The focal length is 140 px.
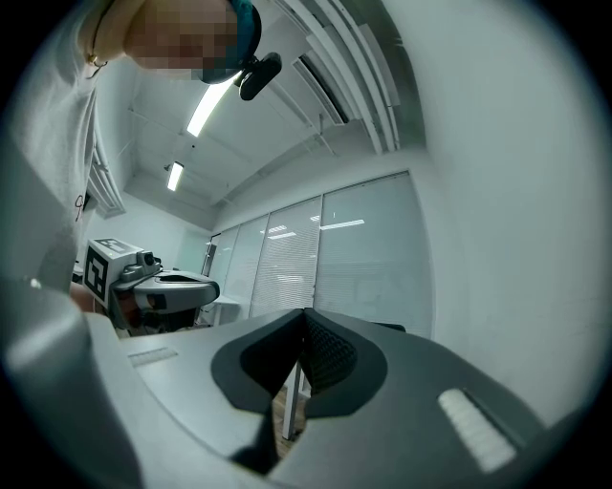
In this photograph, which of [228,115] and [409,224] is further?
[228,115]

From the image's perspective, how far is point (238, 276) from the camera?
2668 mm

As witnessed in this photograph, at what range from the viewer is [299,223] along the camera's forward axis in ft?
7.072

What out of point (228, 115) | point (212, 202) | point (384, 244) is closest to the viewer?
point (384, 244)

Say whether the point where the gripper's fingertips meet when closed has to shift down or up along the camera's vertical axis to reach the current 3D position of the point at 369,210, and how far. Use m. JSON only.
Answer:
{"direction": "up", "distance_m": 0.374}

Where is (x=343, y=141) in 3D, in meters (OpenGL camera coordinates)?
(0.626, 1.682, -2.195)

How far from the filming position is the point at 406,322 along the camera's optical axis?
3.257ft

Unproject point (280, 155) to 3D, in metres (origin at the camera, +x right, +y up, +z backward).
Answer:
(-0.553, 1.714, -2.699)

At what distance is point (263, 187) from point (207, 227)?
275.0 cm

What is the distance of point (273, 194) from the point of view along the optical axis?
9.533 feet

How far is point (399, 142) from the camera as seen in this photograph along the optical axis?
1454 millimetres

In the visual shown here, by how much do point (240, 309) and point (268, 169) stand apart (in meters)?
3.138

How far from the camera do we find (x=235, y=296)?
2500 millimetres

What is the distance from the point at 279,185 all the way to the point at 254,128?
1.208 metres

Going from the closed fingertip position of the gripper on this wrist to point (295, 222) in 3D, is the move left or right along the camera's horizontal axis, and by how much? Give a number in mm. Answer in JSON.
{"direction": "left", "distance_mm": 174}

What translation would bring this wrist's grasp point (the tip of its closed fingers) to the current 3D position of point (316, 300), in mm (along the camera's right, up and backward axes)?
(102, -649, -1454)

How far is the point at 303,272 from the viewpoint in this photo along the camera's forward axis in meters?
1.799

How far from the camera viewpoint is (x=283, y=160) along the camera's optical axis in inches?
118.58

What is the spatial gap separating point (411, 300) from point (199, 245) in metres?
5.430

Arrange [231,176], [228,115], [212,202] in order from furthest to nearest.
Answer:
[212,202], [231,176], [228,115]

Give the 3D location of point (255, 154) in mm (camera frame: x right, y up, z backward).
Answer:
(-1099, 1792, -2715)

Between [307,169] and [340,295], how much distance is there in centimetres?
218.7

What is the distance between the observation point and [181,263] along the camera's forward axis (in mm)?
3584

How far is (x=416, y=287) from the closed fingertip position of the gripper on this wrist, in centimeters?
138.3

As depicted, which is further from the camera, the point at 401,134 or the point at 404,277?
the point at 401,134

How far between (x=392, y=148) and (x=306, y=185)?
4.642 feet
